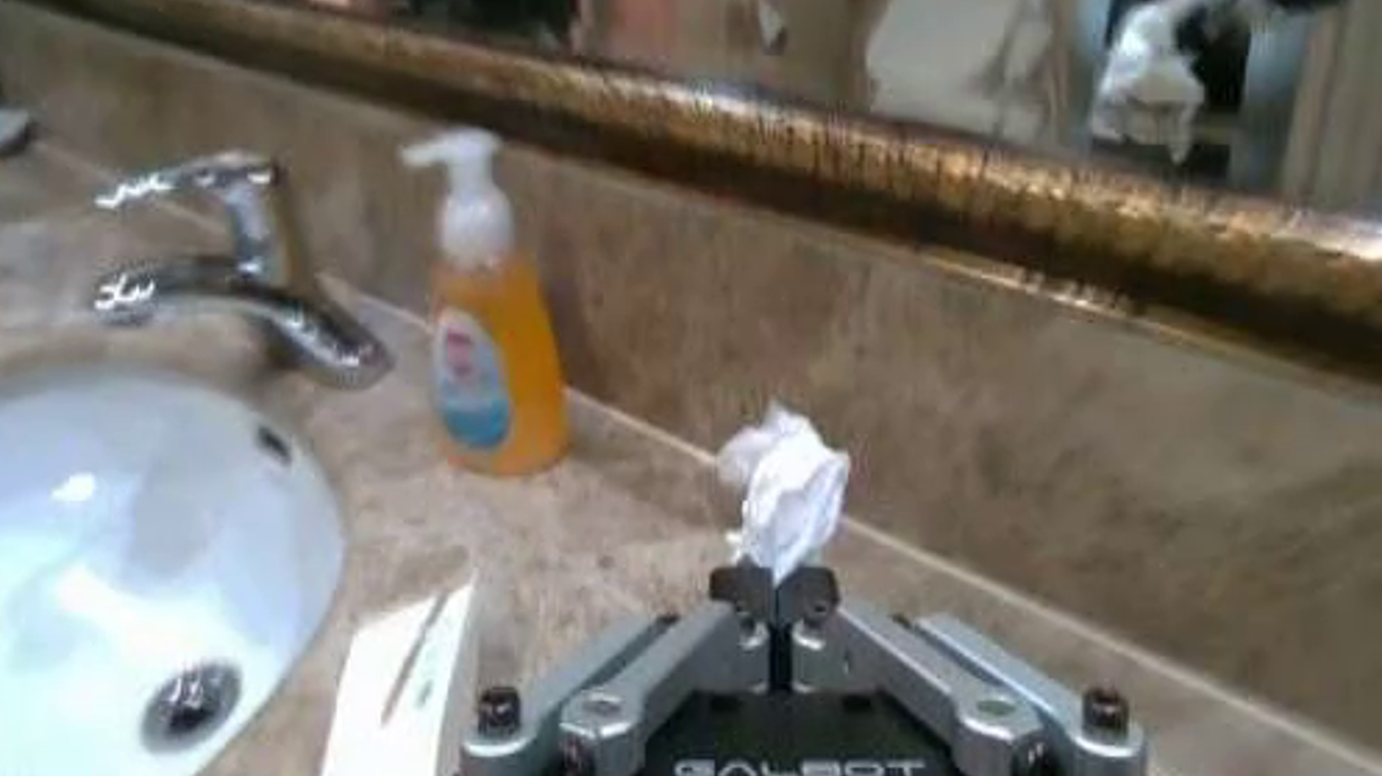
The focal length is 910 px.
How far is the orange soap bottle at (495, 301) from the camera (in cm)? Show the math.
Physical size ~ 6.5 cm
Edge pixels: (431, 313), (540, 294)
Size in pixels = sqrt((540 - 431)**2 + (313 - 294)**2) = 111 px
Distance = focal length * physical size / size in pixels = 910 * 6.5 / 111 = 53.3 cm
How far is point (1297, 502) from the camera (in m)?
0.38
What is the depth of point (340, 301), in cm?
73.8
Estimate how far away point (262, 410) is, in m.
0.65
